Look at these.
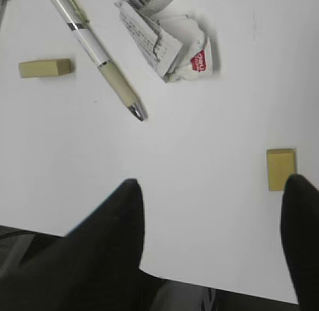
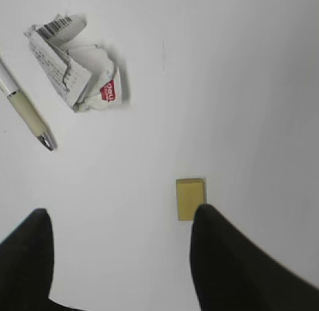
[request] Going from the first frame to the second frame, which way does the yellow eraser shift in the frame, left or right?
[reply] left
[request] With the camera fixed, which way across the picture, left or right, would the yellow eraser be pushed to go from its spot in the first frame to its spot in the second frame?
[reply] left
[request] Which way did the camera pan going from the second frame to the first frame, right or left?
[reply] left
